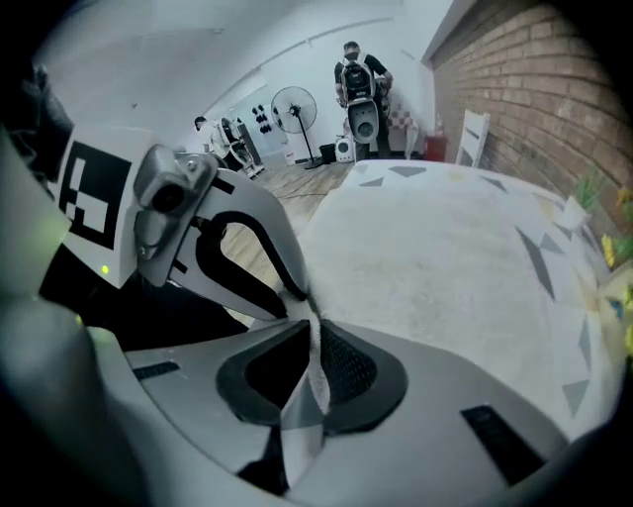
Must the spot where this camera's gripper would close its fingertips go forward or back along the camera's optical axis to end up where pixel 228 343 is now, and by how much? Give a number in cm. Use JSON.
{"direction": "back", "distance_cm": 4.6}

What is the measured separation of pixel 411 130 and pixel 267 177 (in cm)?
272.7

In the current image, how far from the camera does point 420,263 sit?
0.436ft

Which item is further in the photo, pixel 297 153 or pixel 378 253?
pixel 297 153

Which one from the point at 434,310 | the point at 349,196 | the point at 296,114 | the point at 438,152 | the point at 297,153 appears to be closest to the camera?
the point at 434,310

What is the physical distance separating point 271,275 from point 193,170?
1.161 metres

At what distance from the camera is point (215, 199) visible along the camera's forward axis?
8.6 centimetres

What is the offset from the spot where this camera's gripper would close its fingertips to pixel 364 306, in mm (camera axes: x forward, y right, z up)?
(27, 52, -1)

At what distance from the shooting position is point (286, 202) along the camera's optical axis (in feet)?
6.305

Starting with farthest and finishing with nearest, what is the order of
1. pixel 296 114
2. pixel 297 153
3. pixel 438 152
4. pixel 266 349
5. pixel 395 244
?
pixel 297 153, pixel 296 114, pixel 438 152, pixel 395 244, pixel 266 349

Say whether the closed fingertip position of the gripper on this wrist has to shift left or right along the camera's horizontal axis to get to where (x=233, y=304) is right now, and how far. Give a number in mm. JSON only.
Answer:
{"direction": "left", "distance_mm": 57}

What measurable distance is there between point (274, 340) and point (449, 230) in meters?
0.211

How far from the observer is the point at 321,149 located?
2.390 metres

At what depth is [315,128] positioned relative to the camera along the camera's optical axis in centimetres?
224.3

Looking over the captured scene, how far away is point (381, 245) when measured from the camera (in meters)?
0.163

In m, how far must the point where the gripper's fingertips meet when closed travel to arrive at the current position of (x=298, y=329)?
0.011

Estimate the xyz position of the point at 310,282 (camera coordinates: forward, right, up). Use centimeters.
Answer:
(15.7, -0.8, -3.6)

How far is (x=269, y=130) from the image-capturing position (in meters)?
2.928

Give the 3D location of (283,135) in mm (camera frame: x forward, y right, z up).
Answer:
(2894, -776, 2605)

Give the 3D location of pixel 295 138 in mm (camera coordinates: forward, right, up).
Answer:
(2534, -435, 2184)

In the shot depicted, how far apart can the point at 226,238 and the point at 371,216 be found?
2.025 meters

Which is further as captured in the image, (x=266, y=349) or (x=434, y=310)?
(x=434, y=310)

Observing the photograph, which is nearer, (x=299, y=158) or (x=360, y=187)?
(x=360, y=187)

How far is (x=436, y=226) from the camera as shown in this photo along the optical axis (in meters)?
0.155

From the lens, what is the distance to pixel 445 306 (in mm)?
100

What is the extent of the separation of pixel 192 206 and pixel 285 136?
373.2cm

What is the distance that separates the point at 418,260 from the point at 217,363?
0.173 m
